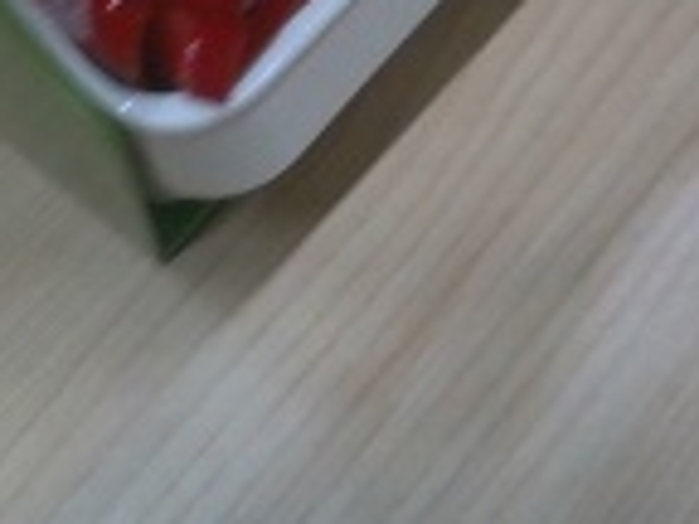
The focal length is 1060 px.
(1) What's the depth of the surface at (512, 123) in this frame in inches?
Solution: 7.9in
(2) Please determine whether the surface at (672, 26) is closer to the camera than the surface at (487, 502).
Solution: no
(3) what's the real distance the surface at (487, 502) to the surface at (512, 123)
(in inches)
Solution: 2.8in
